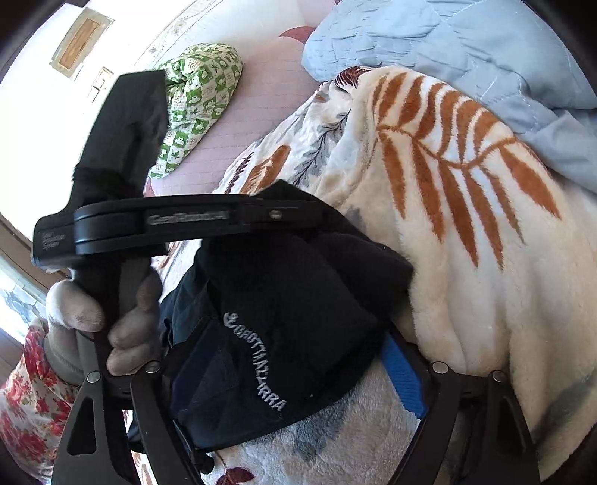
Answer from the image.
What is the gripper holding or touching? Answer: A black cloth item with white lettering
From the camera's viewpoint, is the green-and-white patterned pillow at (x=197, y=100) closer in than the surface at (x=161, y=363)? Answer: no
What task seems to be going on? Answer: Someone seems to be handling or folding a black cloth item on a bed using hand-held grippers.
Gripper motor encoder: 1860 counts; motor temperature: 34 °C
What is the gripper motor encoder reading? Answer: 1860 counts
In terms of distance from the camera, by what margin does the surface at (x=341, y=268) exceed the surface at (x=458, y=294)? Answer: around 33 mm
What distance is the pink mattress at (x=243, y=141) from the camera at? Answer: around 535 mm
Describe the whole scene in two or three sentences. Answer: A black fabric item with white lettering is being handled with black grippers above a bed, and a gray-gloved hand holds one of the devices. The bed has a cream blanket with brown leaf patterns, a light blue quilted cover and a pink quilted surface. A green-and-white patterned pillow or bundle sits near the white wall.
